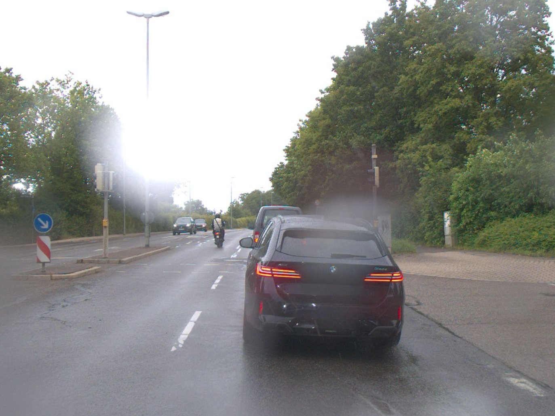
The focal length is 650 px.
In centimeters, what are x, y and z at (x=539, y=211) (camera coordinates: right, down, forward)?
(954, 11, 2389)

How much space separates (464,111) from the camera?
1331 inches

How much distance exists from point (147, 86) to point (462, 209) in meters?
14.7

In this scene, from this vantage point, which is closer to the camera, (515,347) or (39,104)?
(515,347)

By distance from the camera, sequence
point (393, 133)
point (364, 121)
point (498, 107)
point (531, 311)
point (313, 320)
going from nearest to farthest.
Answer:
point (313, 320)
point (531, 311)
point (498, 107)
point (393, 133)
point (364, 121)

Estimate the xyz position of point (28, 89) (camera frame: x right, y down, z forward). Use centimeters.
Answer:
(-1766, -797, 4605)

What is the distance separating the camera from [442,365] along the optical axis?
260 inches

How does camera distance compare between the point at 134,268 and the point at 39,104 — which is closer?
the point at 134,268

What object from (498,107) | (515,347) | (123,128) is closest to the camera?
(515,347)

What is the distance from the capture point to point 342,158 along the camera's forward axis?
39843mm

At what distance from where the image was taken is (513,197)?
82.4 feet

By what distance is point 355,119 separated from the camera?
40.7 m

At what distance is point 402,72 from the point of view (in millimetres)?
38886

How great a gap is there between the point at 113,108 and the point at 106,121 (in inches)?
71.4

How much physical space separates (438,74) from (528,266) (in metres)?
17.9

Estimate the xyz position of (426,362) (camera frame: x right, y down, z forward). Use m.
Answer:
(1.51, 1.49, 6.61)

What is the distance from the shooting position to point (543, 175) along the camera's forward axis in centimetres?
2394

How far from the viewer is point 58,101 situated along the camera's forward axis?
184 feet

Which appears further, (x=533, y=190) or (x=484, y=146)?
(x=484, y=146)

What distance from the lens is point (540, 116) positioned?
3221 cm

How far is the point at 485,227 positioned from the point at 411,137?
11495 millimetres

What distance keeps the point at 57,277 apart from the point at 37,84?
4324cm

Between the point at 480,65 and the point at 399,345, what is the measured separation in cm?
2802
